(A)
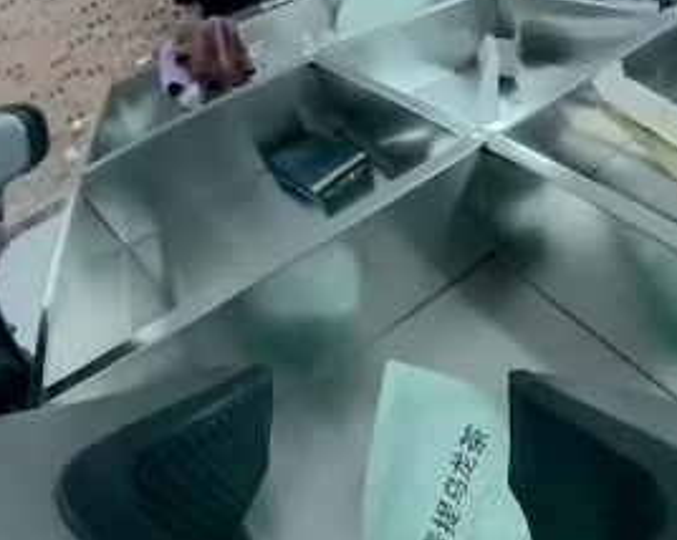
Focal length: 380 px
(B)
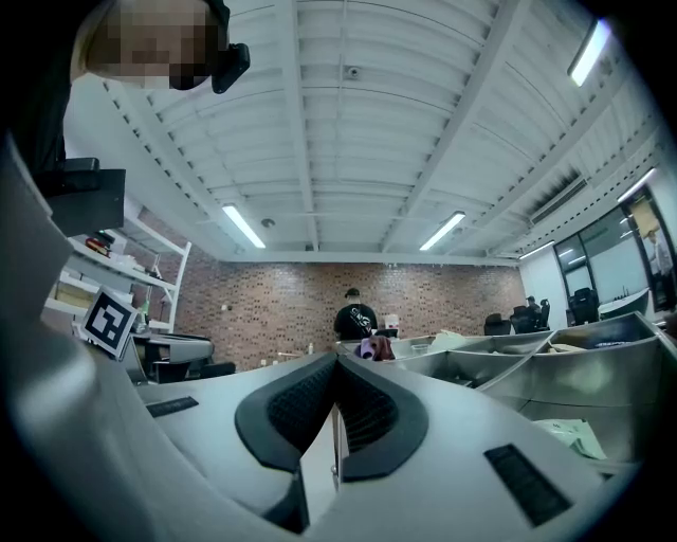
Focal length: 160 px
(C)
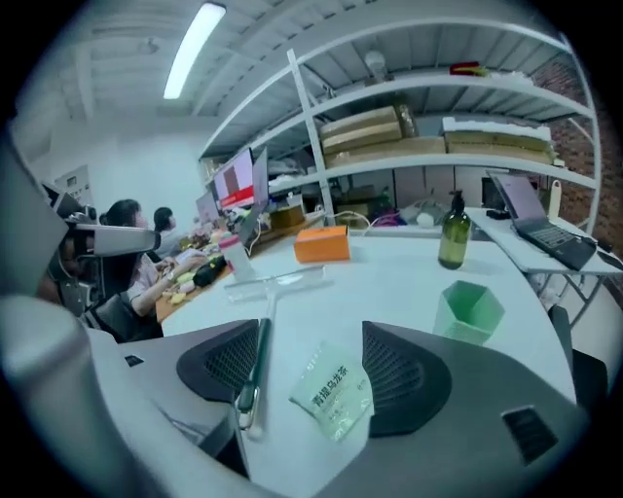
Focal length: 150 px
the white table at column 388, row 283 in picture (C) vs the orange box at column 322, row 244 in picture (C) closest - the white table
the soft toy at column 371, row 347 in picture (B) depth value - 2 feet
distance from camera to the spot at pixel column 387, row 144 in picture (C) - 2 feet
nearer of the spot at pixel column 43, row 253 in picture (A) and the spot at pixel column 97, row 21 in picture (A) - the spot at pixel column 97, row 21 in picture (A)
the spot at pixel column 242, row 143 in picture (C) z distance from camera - 6 feet
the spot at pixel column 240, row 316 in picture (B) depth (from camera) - 11 feet
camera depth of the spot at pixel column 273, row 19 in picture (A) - 2 feet
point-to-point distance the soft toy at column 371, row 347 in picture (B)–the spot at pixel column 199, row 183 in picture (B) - 10 feet
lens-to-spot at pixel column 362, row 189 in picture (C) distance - 4 feet
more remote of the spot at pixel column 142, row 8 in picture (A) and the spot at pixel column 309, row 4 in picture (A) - the spot at pixel column 142, row 8 in picture (A)
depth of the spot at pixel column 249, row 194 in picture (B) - 8 feet
